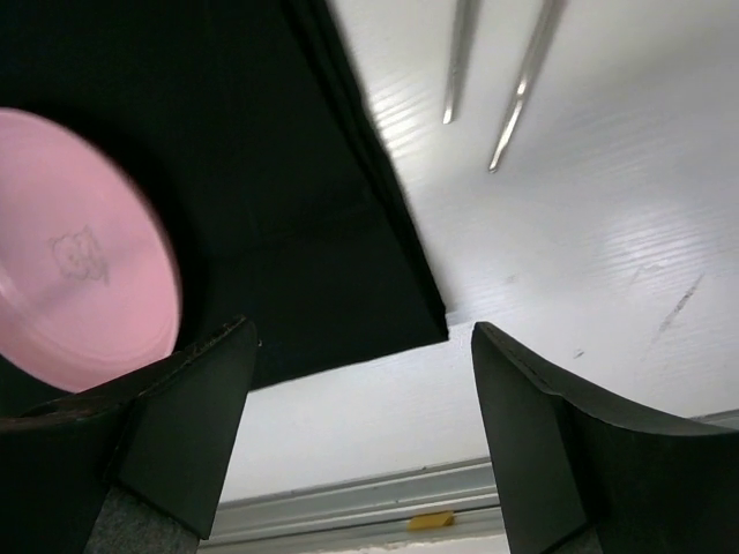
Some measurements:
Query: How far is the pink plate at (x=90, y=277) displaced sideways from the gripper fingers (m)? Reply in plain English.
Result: For the fingers to line up with the pink plate at (x=90, y=277), the hand should shift 0.202 metres left.
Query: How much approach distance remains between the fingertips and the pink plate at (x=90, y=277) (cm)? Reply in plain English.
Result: In the gripper's forward direction, the gap from the tips to the pink plate at (x=90, y=277) measures 12.2 centimetres.
